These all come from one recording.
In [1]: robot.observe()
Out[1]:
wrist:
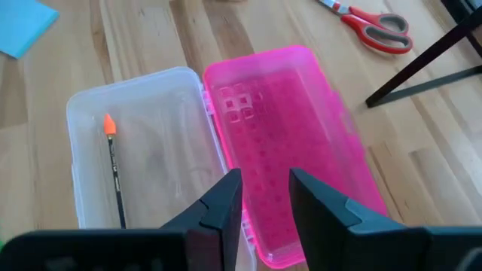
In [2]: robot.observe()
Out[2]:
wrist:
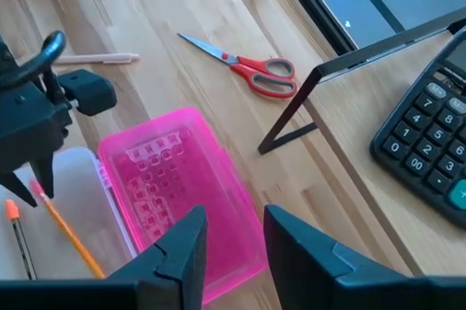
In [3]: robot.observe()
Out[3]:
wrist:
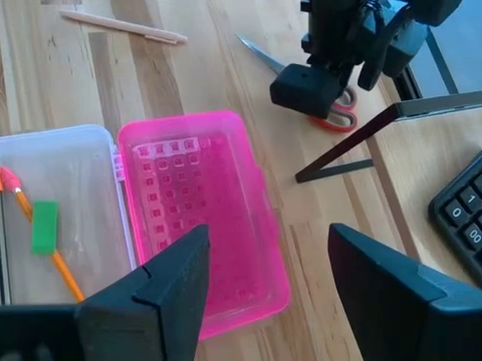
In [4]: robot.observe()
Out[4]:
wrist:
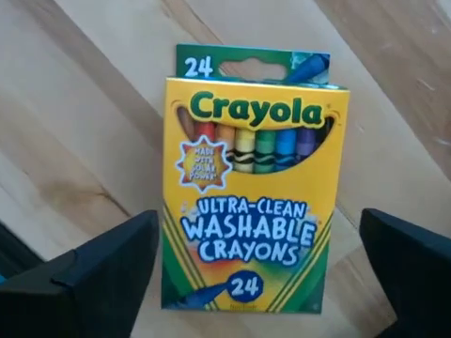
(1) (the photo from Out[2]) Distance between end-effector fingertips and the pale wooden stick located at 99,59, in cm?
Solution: Roughly 38.7 centimetres.
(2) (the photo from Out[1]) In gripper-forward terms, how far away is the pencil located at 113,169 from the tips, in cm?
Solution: About 13.1 centimetres.
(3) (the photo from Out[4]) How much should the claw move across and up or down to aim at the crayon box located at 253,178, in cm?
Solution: It needs 0.3 centimetres left and 1.1 centimetres up.
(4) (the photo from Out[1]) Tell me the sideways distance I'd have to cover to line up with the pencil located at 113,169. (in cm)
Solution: For the pencil located at 113,169: 14.8 centimetres left.
